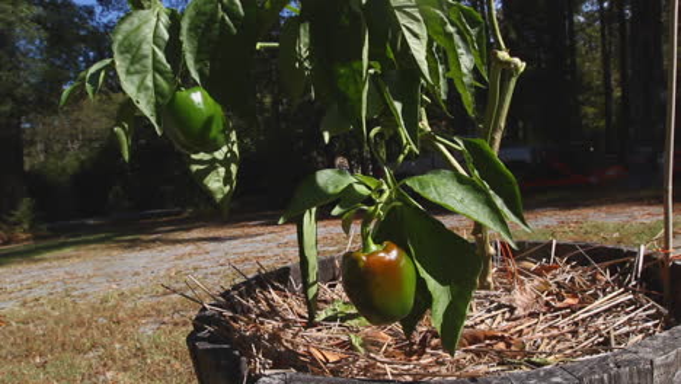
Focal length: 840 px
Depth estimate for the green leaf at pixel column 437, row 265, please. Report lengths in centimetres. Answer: Roughly 83.4 cm
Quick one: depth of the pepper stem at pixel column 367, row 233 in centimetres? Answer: Roughly 82.4 cm
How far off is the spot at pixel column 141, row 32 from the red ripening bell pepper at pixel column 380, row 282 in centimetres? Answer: Roughly 32.7 cm
